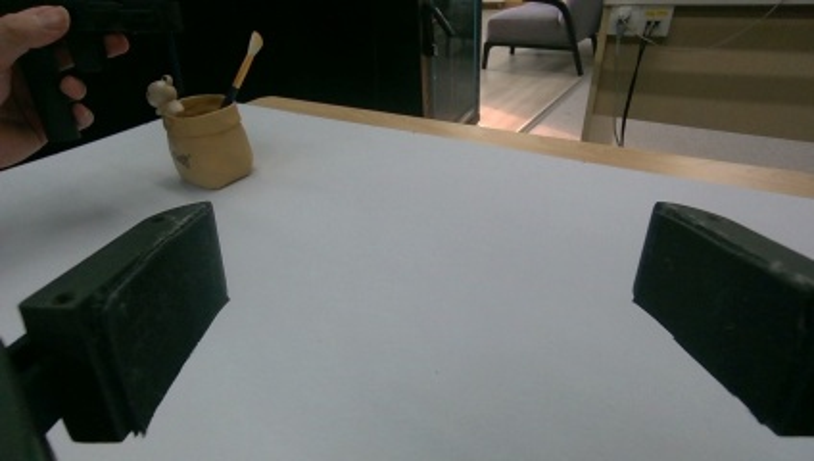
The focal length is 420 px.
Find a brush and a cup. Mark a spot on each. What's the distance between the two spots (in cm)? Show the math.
Brush: at (256, 43), depth ≈ 39.6 cm
Cup: at (208, 139), depth ≈ 39.6 cm
Gap in the image plane ≈ 10.2 cm
Depth gap = 39.6 - 39.6 = 0.0 cm
Total distance = √(gap in the image plane² + depth gap²) = √(10.2² + 0.0²) = 10.2 cm
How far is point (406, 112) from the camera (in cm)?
169.9
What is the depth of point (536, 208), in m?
0.350
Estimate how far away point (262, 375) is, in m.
0.230
